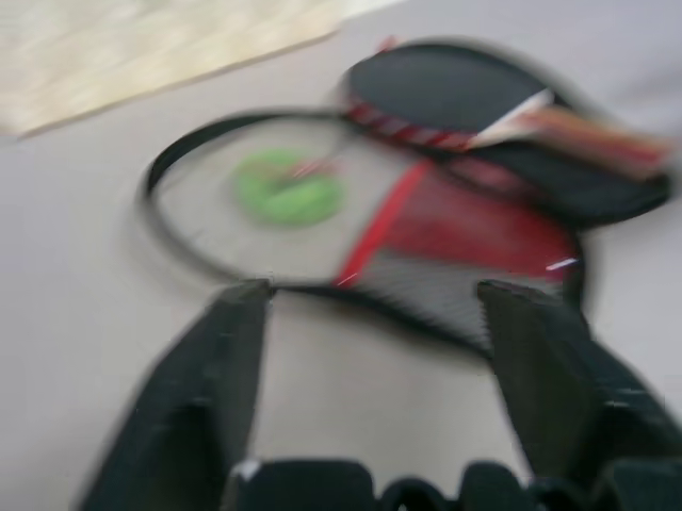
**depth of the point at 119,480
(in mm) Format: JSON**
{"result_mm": 55}

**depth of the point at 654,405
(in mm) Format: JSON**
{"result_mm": 66}

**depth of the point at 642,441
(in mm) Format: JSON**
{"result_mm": 65}

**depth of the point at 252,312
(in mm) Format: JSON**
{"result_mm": 86}

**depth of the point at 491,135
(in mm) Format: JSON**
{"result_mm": 307}

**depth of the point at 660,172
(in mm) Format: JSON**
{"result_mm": 276}

